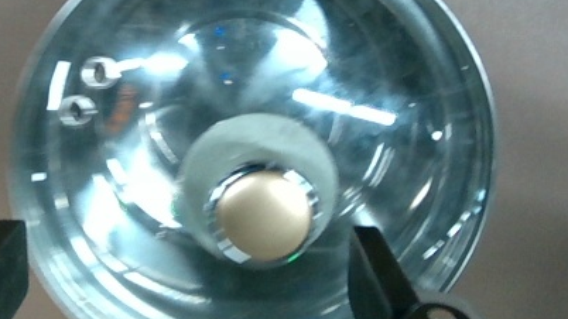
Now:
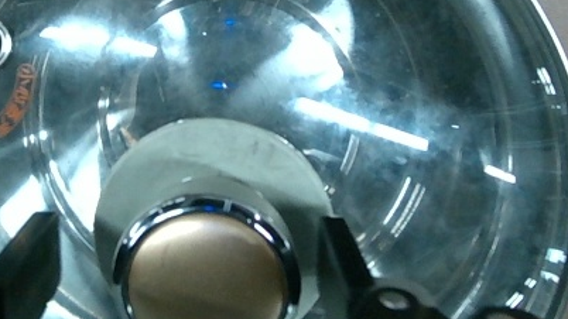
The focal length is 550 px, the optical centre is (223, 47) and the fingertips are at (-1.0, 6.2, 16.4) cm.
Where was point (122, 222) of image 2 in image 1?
[203, 184]
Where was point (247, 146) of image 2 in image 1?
[279, 129]
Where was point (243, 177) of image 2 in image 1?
[277, 149]
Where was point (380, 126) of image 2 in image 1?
[359, 108]
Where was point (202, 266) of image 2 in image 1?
[261, 205]
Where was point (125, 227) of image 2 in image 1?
[209, 186]
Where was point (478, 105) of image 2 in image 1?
[425, 91]
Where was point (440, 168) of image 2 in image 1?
[401, 136]
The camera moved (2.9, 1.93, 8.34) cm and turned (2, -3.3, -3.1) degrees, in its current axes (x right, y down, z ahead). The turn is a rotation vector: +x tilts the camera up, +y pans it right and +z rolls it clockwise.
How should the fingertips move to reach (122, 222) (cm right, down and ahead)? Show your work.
In image 1: (203, 184)
Lens distortion: small
Corrected for the turn = (203, 184) rotated by (-2, 3.3, 3.1) degrees = (227, 204)
Shift in x = 227 − 122 = 105 px
Pixels from centre = 227 − 223 = 4 px
Depth = (focal length × move right − pixels from centre × move ahead) / shift = (550 × 2.9 − 4 × 8.34) / 105 = (1595 − 33.36) / 105 = 1561.64 / 105 = 14.9 cm
Right of the camera = (x − centre x) × depth / focal length = (122 − 223) × 14.9 / 550 = -2.7 cm
Down from the camera = (y − centre y) × depth / focal length = (222 − 47) × 14.9 / 550 = 4.7 cm
Offset = (right, down, depth) − fingertips = (-2.7, 4.7, 14.9) − (-1.0, 6.2, 16.4) = (-1.7, -1.5, -1.5) cm
Between the fingers? maybe
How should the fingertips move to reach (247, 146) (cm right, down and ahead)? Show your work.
In image 1: (279, 129)
Lens distortion: small
Corrected for the turn = (279, 129) rotated by (-2, 3.3, 3.1) degrees = (307, 153)
Shift in x = 307 − 247 = 60 px
Pixels from centre = 307 − 223 = 84 px
Depth = (focal length × move right − pixels from centre × move ahead) / shift = (550 × 2.9 − 84 × 8.34) / 60 = (1595 − 700.56) / 60 = 894.44 / 60 = 14.9 cm
Right of the camera = (x − centre x) × depth / focal length = (247 − 223) × 14.9 / 550 = 0.7 cm
Down from the camera = (y − centre y) × depth / focal length = (146 − 47) × 14.9 / 550 = 2.7 cm
Offset = (right, down, depth) − fingertips = (0.7, 2.7, 14.9) − (-1.0, 6.2, 16.4) = (1.7, -3.5, -1.5) cm
Between the fingers? no
